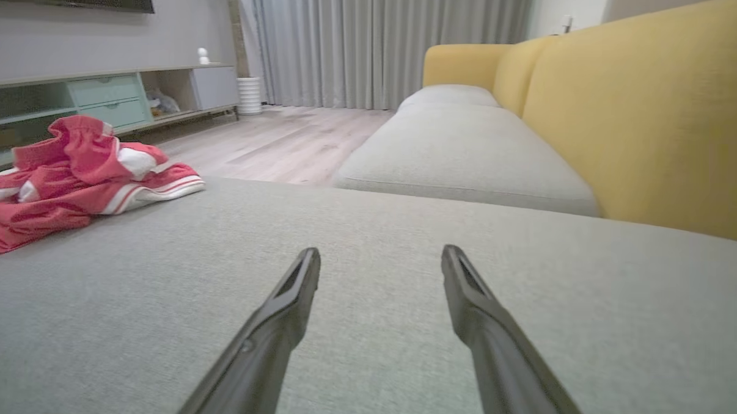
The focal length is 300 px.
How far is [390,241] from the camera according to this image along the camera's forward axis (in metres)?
0.31

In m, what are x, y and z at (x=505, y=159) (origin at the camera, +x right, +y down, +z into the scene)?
(0.298, -0.103, 0.658)

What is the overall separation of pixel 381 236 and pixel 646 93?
567 mm

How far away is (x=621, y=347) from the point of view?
0.19 metres

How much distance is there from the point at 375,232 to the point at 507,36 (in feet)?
12.06

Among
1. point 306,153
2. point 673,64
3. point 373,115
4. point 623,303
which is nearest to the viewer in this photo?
point 623,303

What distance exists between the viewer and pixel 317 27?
11.835 ft

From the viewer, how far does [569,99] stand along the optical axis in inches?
34.57

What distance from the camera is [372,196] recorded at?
0.44m

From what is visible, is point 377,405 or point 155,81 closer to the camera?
point 377,405

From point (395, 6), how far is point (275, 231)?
3.71 metres

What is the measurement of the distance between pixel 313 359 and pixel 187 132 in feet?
9.85

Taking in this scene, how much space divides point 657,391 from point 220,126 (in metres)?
3.23

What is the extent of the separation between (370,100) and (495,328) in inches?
155.47

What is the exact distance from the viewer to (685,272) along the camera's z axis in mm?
271

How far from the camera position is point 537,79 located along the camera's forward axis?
4.235 feet

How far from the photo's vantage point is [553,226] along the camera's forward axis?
0.35 meters

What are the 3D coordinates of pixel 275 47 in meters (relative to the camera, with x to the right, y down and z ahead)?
(-1.123, -1.925, 3.809)

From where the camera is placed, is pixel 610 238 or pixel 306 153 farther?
pixel 306 153

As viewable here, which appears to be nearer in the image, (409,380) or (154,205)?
(409,380)

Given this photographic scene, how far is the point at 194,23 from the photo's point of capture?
286.3cm

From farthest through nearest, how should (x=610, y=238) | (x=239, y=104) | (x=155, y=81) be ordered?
(x=239, y=104), (x=155, y=81), (x=610, y=238)

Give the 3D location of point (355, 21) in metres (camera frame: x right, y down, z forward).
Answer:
(-0.143, -2.058, 3.493)
